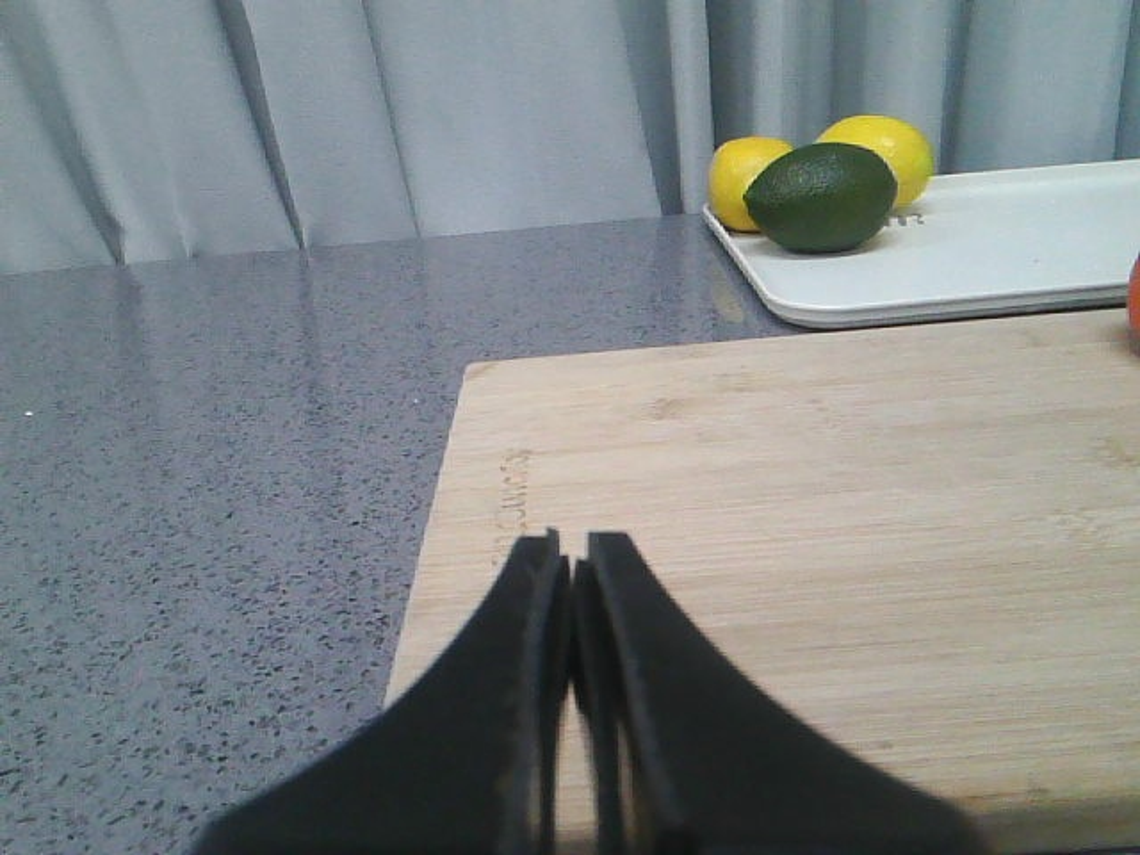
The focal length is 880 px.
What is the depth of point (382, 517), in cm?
30.1
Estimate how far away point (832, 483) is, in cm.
26.7
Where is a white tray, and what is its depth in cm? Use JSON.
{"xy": [1039, 239], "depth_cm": 53.1}
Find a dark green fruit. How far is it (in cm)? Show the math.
Pixel: (825, 196)
Edges: (795, 150), (853, 246)
Apparent span = √((853 - 795)² + (246 - 150)²) = 112 px
Actual span ≈ 6.7 cm
Distance = focal length × actual span / apparent span = 880 × 6.7 / 112 = 52.6 cm
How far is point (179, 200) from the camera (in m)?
0.639
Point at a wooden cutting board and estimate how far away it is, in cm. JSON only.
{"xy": [893, 515], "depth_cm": 24.8}
